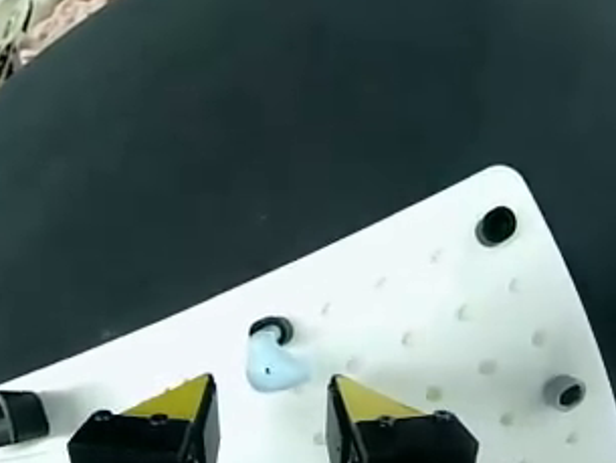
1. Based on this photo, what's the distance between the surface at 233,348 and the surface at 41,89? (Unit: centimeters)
about 18.4cm
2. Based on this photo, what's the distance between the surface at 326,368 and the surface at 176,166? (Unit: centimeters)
about 10.0cm
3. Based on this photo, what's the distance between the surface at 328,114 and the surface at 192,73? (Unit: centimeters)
about 6.7cm
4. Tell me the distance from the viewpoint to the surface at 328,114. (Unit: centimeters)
about 16.2cm
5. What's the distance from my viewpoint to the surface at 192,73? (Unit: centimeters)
about 17.8cm
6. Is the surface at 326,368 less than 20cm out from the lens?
yep
